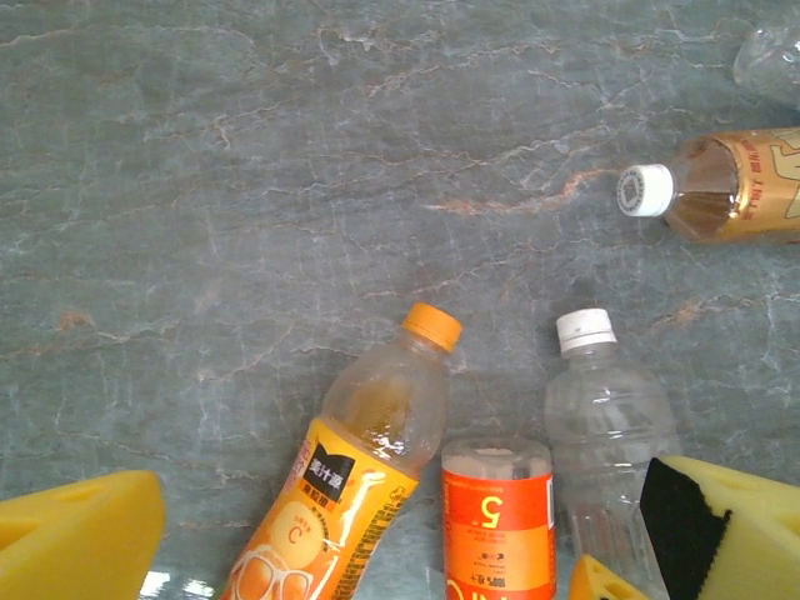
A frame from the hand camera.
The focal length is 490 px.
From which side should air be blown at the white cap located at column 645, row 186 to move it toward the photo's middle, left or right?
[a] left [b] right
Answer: [b] right
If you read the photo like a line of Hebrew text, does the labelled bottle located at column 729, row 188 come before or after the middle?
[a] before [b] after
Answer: [a] before
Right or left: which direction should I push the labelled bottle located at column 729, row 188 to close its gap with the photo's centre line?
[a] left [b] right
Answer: [a] left
